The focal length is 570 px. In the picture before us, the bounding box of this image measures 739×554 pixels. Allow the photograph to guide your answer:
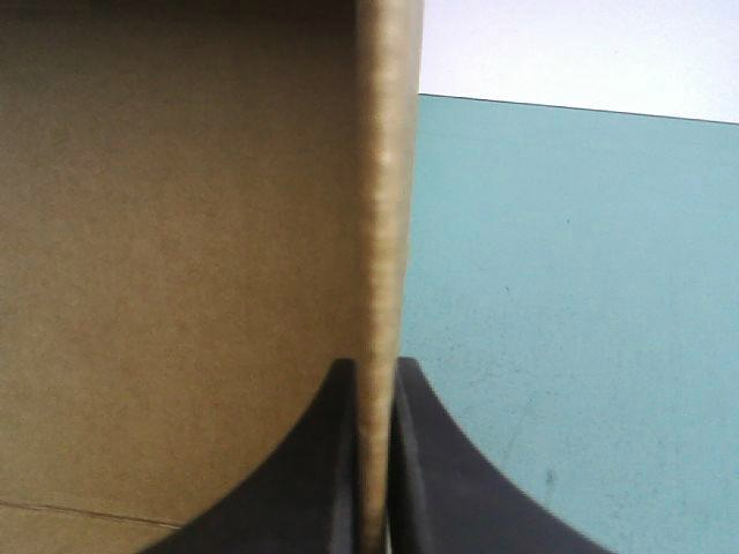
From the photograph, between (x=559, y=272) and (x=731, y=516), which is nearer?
(x=731, y=516)

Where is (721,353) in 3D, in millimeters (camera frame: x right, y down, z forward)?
(266, 78, 434)

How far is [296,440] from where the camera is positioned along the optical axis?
8.6 centimetres

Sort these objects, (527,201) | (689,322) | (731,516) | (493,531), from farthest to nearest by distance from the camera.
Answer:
(527,201), (689,322), (731,516), (493,531)

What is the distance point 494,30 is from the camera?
58.8 cm

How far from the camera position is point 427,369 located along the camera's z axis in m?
0.440

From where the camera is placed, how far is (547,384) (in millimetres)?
429

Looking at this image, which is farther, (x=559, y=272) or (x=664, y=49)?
(x=664, y=49)

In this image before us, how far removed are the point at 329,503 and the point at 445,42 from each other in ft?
1.926

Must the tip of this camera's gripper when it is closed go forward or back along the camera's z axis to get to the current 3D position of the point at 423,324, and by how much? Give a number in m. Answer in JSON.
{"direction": "forward", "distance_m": 0.338}

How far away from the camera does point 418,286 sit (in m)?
0.479

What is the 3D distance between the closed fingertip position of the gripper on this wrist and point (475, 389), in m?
0.326

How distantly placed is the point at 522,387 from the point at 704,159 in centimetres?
28.8

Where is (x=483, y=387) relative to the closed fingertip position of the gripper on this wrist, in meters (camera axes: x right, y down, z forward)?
(0.085, 0.071, 0.308)

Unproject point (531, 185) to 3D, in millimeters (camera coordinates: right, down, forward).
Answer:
(151, -60, 527)

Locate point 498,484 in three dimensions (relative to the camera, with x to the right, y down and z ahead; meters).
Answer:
(0.017, 0.031, 0.076)

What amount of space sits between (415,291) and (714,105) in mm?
359

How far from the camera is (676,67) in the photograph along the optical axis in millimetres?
568

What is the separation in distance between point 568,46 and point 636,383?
0.341m

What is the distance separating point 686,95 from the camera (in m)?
0.568

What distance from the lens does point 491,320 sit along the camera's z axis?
1.506ft

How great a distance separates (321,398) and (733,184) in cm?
54.0

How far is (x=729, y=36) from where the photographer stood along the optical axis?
559mm

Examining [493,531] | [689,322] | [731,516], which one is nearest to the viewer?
[493,531]

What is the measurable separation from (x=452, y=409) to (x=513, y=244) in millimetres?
156

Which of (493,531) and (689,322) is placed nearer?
(493,531)

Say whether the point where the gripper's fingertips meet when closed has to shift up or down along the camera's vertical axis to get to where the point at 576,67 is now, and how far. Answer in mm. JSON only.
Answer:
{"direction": "up", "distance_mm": 217}
